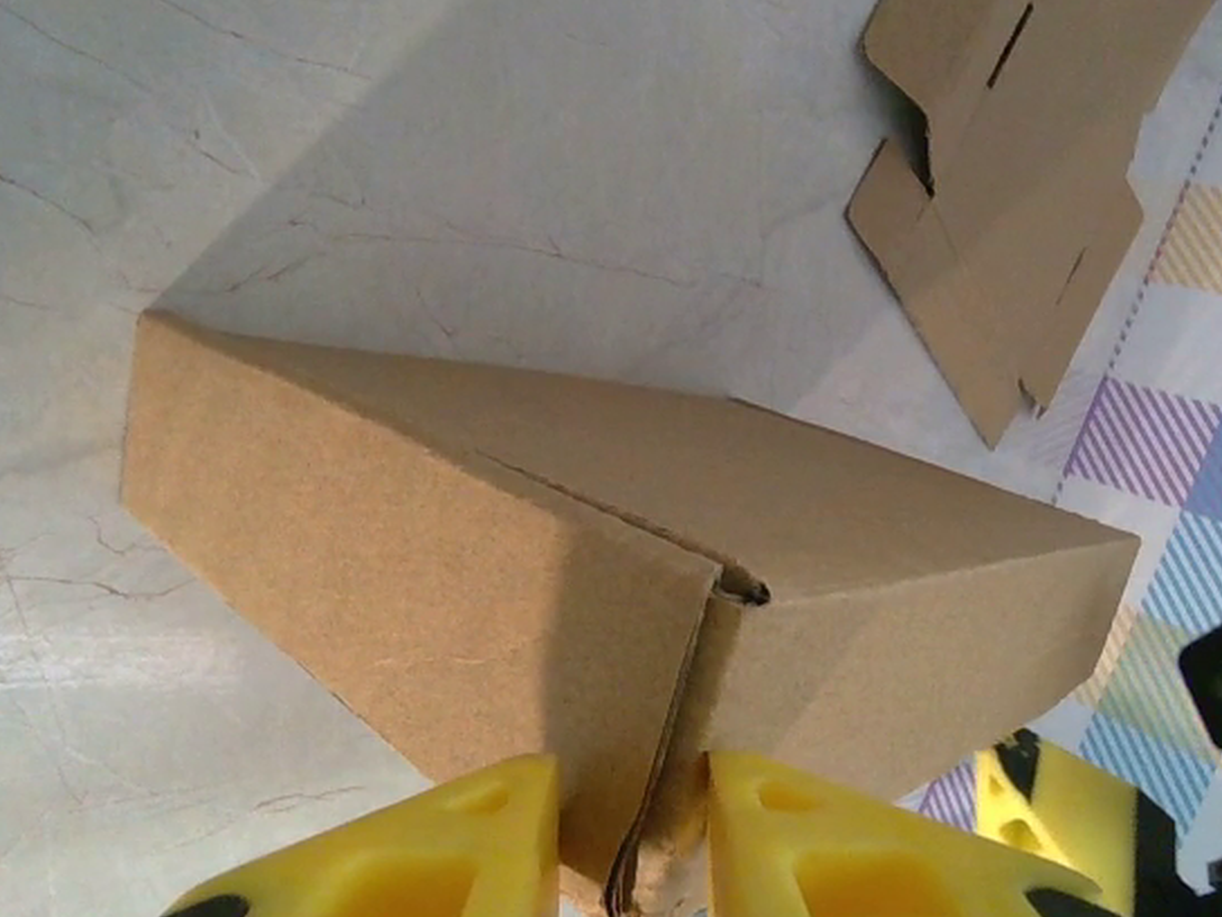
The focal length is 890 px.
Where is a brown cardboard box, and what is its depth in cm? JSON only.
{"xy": [623, 580], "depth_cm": 9.4}
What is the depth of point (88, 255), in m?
0.158
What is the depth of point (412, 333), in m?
0.214
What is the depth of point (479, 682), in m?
0.109
